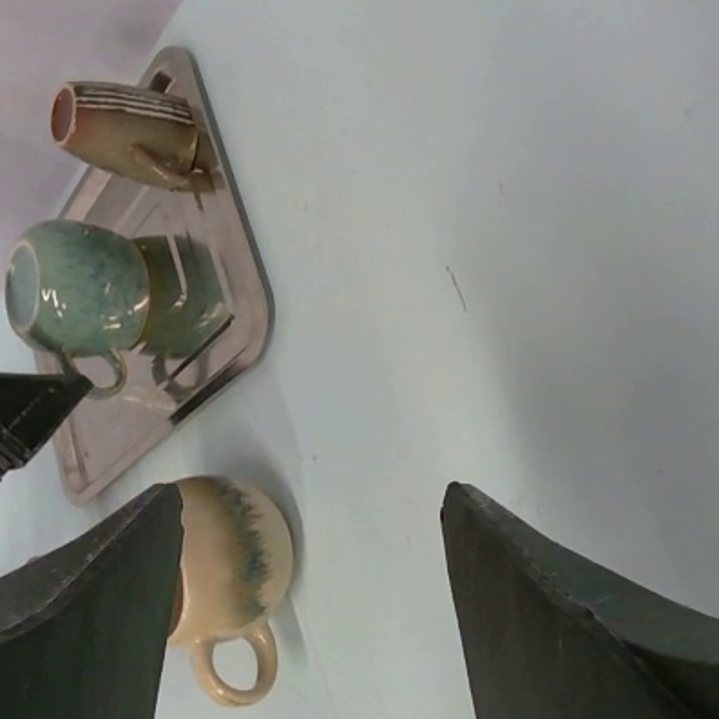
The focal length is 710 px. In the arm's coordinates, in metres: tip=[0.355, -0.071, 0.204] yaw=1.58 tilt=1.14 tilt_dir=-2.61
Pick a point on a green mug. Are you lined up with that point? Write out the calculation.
Green mug: pixel (78, 276)
Going straight down, the gripper lands at: (673, 462)
Gap right in the picture ≈ -0.387 m
Gap up in the picture ≈ 0.129 m
Picture right, in the arm's axes = (cos(yaw), sin(yaw)) = (cos(1.58), sin(1.58)) = (-0.009, 1.000)
Picture up, in the arm's axes = (-sin(yaw), cos(yaw)) = (-1.000, -0.009)
Move = gap right · picture right + gap up · picture up = -0.387 · (-0.009, 1.000) + 0.129 · (-1.000, -0.009) = (-0.126, -0.388) m
New position = tip + move = (0.355, -0.071) + (-0.126, -0.388) = (0.229, -0.459) m
Distance to move = √((-0.126)² + (-0.388)²) = 0.408 m
Lined up (within 0.02 m)? 0.408 ≥ 0.02, so no
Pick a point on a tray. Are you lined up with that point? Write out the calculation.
Tray: pixel (203, 229)
Going straight down, the gripper lands at: (673, 462)
Gap right in the picture ≈ -0.315 m
Gap up in the picture ≈ 0.158 m
Picture right, in the arm's axes = (cos(yaw), sin(yaw)) = (cos(1.58), sin(1.58)) = (-0.009, 1.000)
Picture up, in the arm's axes = (-sin(yaw), cos(yaw)) = (-1.000, -0.009)
Move = gap right · picture right + gap up · picture up = -0.315 · (-0.009, 1.000) + 0.158 · (-1.000, -0.009) = (-0.155, -0.316) m
New position = tip + move = (0.355, -0.071) + (-0.155, -0.316) = (0.200, -0.387) m
Distance to move = √((-0.155)² + (-0.316)²) = 0.352 m
Lined up (within 0.02 m)? 0.352 ≥ 0.02, so no
